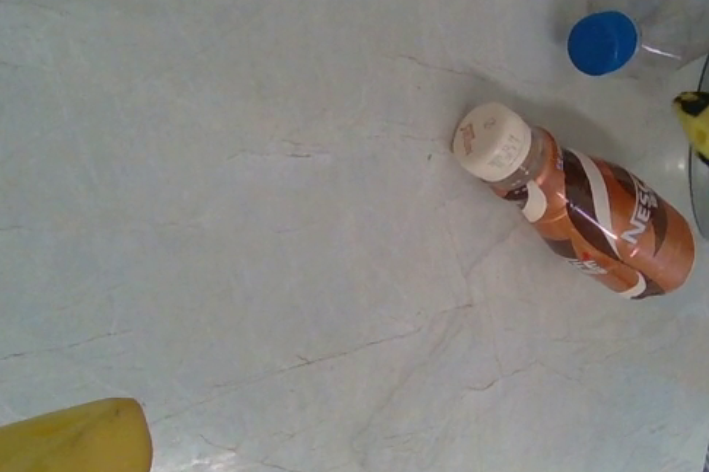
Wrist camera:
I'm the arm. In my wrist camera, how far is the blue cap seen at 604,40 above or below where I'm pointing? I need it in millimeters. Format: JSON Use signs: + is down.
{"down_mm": -25}

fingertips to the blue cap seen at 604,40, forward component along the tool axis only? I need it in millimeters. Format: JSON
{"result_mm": 224}

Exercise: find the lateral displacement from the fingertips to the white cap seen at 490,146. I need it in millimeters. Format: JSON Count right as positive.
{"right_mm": 26}

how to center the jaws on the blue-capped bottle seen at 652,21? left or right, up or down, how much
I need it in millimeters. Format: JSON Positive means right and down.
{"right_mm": 115, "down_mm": -32}

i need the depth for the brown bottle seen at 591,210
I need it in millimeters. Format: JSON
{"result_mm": 272}

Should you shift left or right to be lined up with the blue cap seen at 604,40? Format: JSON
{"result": "right"}

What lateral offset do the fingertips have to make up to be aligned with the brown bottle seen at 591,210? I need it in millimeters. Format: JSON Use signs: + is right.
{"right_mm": 77}

